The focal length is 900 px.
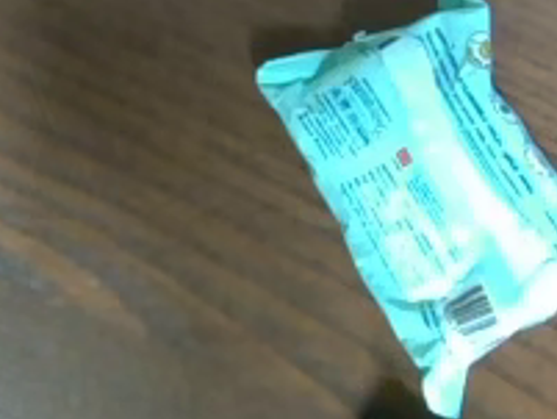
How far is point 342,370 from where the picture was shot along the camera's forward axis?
12.12 inches

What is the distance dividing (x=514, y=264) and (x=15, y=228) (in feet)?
0.507

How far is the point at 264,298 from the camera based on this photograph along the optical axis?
304 millimetres

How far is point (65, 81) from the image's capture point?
294 mm

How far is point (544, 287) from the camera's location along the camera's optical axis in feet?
0.925

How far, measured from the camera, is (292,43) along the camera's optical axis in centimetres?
31.7

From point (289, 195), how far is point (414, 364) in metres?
0.070

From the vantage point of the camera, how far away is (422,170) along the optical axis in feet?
0.950

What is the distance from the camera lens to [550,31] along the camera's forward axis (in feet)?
1.125

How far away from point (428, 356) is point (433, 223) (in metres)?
0.042

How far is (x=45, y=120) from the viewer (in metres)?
0.291

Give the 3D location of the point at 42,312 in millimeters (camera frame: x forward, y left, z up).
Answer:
(284, 77, -33)

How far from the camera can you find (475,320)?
0.286 meters

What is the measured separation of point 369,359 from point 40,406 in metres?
0.110

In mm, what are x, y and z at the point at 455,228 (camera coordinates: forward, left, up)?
(288, -52, -6)

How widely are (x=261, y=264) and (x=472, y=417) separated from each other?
8.7cm

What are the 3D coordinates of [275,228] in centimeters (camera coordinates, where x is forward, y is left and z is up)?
(30.8, 0.2, -0.6)
